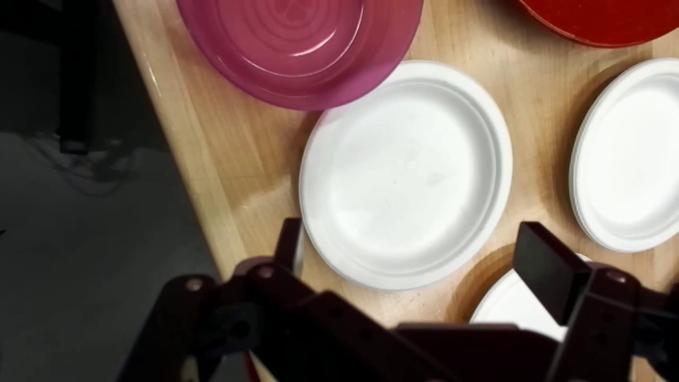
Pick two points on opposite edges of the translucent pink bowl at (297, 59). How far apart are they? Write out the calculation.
True size ≈ 10.2 cm
Edge pixels: (205, 55), (405, 55)
Size in pixels = 405 - 205 = 200 px
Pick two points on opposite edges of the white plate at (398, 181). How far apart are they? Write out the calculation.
True size ≈ 15.2 cm
Edge pixels: (311, 242), (503, 118)
Size in pixels = √((503 - 311)² + (242 - 118)²) = 229 px
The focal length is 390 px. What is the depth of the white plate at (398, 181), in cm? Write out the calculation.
Distance from the camera = focal length × true size / size in pixels = 390 × 15.2 / 229 = 25.9 cm
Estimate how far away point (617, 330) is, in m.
0.09
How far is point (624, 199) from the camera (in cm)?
32.1
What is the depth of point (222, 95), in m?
0.22
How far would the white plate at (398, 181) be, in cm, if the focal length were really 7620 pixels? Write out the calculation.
Distance from the camera = focal length × true size / size in pixels = 7620 × 15.2 / 229 = 505.8 cm
